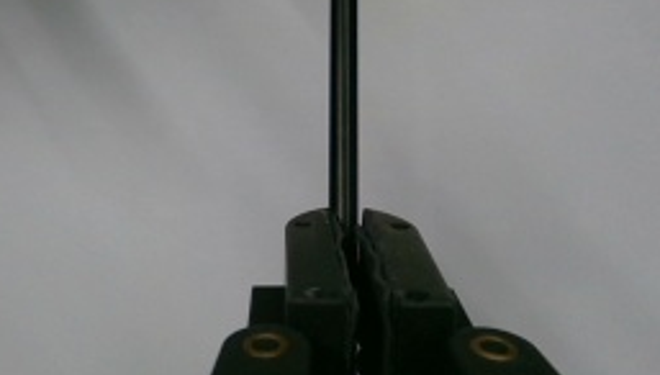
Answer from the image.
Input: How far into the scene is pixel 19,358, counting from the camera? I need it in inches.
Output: ~7.4 in.
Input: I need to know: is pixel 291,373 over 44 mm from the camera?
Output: Yep.
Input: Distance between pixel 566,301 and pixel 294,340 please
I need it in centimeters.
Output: ~16.2 cm.
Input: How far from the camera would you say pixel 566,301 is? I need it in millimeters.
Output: ~204 mm.
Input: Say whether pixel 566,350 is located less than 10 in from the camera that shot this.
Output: Yep.
